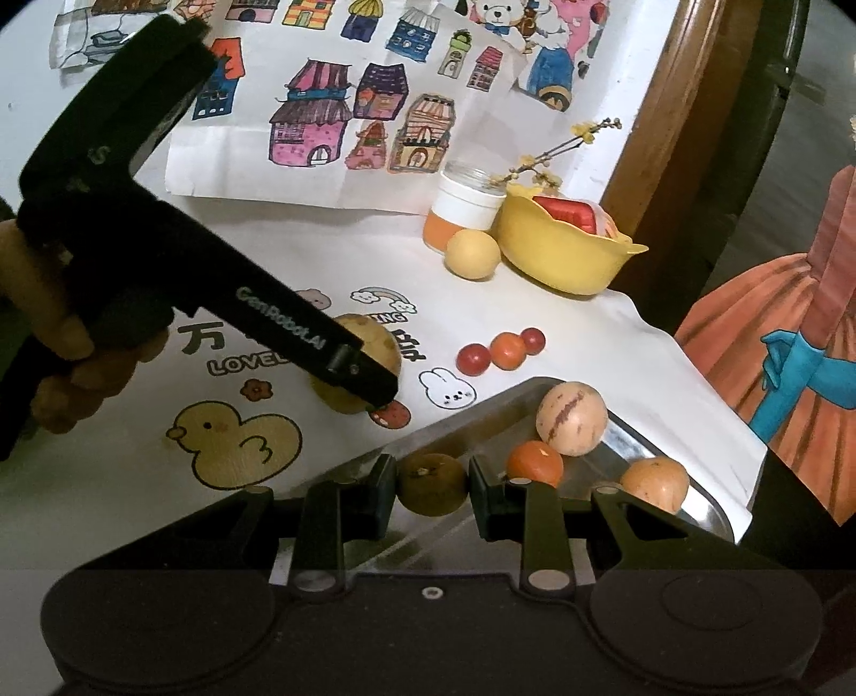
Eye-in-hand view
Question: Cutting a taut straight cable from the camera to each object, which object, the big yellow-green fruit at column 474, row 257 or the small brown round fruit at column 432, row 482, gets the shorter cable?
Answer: The small brown round fruit.

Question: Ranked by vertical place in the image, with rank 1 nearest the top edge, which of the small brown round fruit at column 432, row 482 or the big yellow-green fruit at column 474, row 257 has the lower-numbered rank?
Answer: The big yellow-green fruit.

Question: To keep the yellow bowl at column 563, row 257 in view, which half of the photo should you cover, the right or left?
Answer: Left.

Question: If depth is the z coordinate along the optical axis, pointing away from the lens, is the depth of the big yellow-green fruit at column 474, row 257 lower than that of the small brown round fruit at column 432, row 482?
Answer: No.

